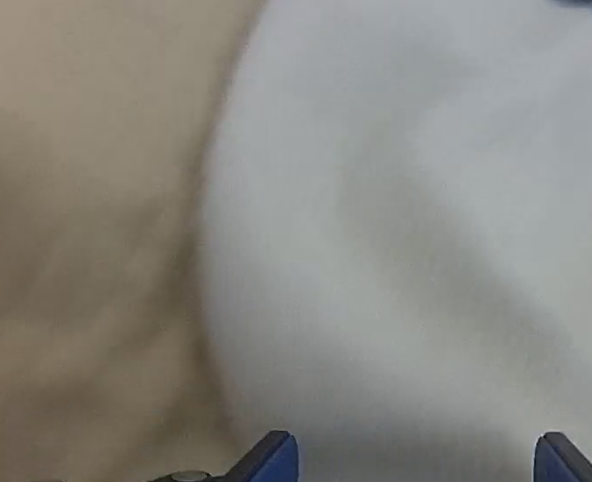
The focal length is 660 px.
Is the point at <171, 411> nearer than 30 cm to the camera or not? (yes/no)
=> Yes
In three-dimensional space, how far apart are the point at <171, 411> and the point at <225, 263>, in cm?
=> 5.1 cm
How far is the point at <562, 374> from the point at <136, 171>, in cm?
=> Close to 16.8 cm.
